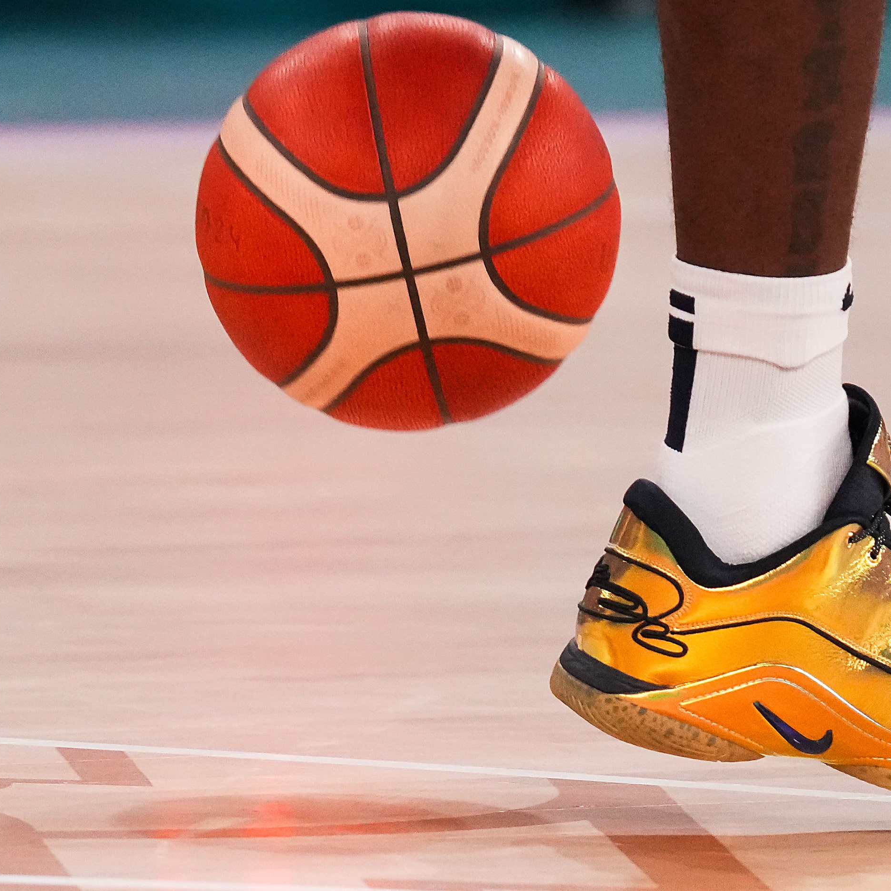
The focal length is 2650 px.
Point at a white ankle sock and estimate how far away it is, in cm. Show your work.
Position in the image: (756, 405)
Edges: (748, 560), (762, 279)
Size in the image = √((762 - 748)² + (560 - 279)²) = 281 px
Real size ≈ 15.2 cm
Depth = focal length · real size / size in the image = 2650 · 15.2 / 281 = 143.3 cm
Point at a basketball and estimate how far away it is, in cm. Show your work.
Position in the image: (409, 222)
Edges: (205, 270), (609, 170)
Size in the image = √((609 - 205)² + (270 - 170)²) = 416 px
Real size ≈ 26.9 cm
Depth = focal length · real size / size in the image = 2650 · 26.9 / 416 = 171.4 cm
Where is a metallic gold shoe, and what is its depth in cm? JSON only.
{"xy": [839, 651], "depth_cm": 140.4}
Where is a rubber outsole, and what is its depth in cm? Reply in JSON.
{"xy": [715, 747], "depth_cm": 140.7}
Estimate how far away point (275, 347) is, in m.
1.70
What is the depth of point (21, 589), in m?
1.78
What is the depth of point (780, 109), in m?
1.39
